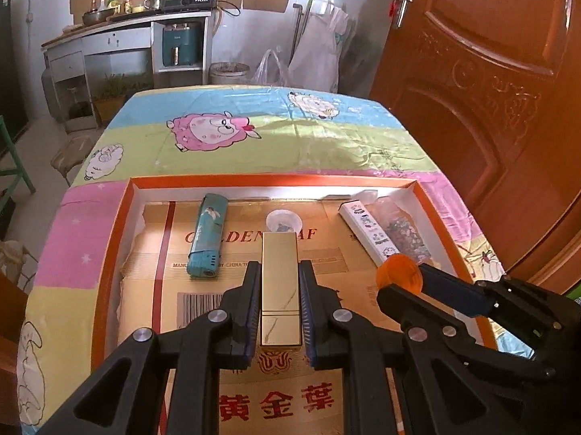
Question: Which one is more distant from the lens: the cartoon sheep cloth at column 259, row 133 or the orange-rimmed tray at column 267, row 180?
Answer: The more distant is the cartoon sheep cloth.

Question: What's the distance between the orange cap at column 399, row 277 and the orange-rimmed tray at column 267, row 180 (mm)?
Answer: Somewhere around 141 millimeters.

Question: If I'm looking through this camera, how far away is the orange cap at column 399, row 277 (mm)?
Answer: About 130 millimeters from the camera.

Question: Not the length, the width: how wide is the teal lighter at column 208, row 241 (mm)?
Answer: 22 millimeters wide.

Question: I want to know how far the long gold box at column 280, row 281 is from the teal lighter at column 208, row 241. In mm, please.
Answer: That's roughly 91 millimeters.

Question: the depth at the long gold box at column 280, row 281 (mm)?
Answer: Roughly 109 millimeters.

